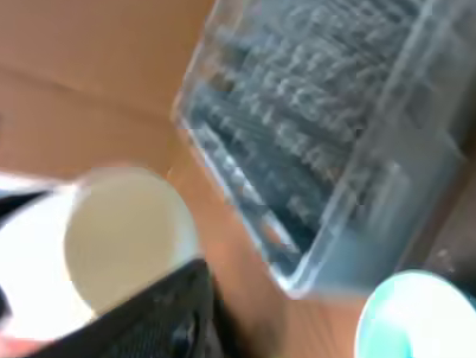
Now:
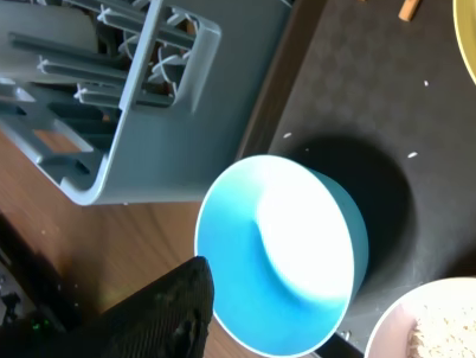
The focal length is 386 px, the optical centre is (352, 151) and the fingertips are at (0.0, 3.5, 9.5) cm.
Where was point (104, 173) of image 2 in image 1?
[303, 266]
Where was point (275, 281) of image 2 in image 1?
out of view
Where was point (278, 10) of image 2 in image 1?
[445, 151]
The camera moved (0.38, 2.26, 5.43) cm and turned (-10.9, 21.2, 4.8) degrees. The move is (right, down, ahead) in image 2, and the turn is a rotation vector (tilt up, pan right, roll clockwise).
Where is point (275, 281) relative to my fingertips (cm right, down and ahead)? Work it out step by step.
In image 1: out of view, so can't triangulate
Depth ~ 27.6 cm
Right of the camera = (x - centre x) * depth / focal length = (275 - 352) * 27.6 / 386 = -5.5 cm
Down from the camera = (y - centre y) * depth / focal length = (281 - 151) * 27.6 / 386 = 9.3 cm
Offset = (right, down, depth) - fingertips = (-5.5, 9.3, 27.6) - (0.0, 3.5, 9.5) = (-5.5, 5.8, 18.1) cm
If I closed now, would that point be between the fingertips? no
